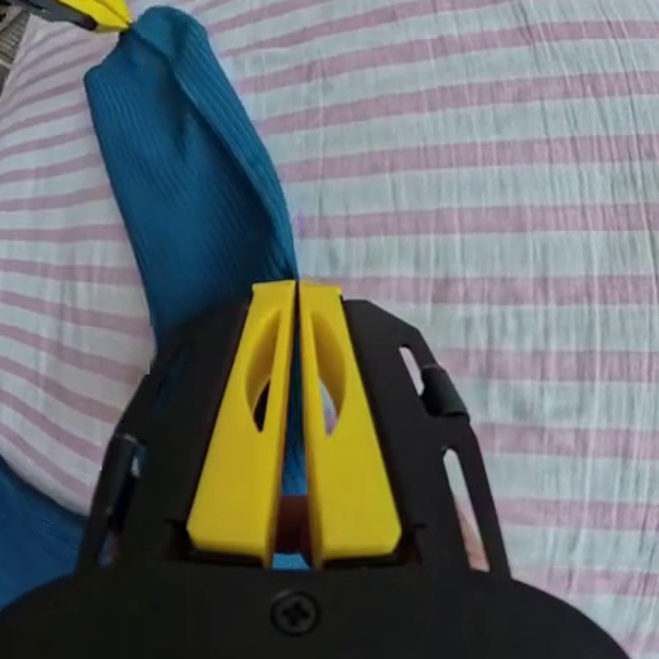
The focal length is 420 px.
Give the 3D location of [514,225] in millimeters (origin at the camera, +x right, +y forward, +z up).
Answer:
(96, 199, 52)

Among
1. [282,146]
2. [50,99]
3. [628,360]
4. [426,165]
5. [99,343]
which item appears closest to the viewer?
[628,360]

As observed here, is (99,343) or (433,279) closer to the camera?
(433,279)

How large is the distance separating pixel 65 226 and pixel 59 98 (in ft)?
0.616

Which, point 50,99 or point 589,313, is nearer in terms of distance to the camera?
point 589,313

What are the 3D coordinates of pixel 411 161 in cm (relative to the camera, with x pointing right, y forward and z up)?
(4.7, 22.1, 9.4)

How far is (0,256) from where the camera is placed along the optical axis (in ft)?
1.299

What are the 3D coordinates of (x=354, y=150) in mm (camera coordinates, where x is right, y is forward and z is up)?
(16, 235, 106)

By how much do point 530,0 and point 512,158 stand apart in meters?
0.112

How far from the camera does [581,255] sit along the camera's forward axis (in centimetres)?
18.5

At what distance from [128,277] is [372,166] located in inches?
8.05

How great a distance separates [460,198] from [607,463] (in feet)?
0.508

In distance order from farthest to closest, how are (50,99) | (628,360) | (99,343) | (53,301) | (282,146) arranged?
(50,99) → (53,301) → (99,343) → (282,146) → (628,360)

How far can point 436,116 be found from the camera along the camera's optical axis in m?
0.215

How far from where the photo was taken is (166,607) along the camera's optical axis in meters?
0.047

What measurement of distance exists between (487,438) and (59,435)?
35.1cm

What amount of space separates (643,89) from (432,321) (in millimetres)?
178

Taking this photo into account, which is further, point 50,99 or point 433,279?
point 50,99

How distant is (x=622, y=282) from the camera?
0.577 ft

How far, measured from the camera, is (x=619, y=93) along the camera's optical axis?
0.173 metres

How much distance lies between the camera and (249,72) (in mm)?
269

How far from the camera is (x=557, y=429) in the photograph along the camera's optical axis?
0.611ft

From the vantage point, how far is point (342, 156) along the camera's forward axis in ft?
0.779
